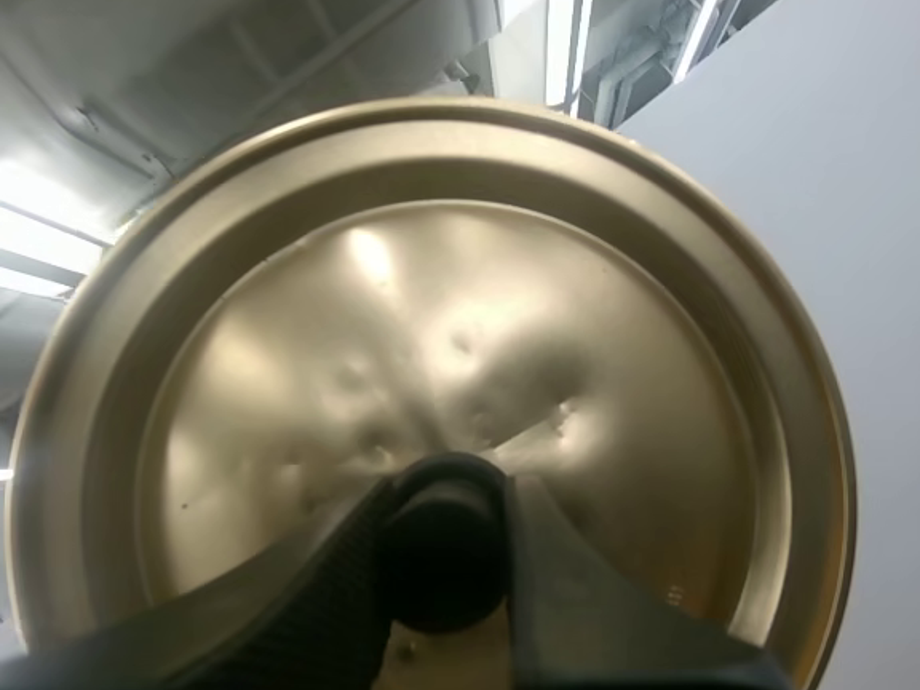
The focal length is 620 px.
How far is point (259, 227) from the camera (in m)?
0.147
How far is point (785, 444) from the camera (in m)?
0.146
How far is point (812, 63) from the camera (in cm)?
43.9
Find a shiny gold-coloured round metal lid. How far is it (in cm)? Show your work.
Position in the image: (388, 283)
Endpoints: (46, 359), (841, 410)
Apparent span = sqrt((841 - 46)^2 + (410 - 359)^2) = 797 px
True span: about 18.0 cm
Distance from the camera = focal length * true span / apparent span = 620 * 18.0 / 797 = 14.0 cm
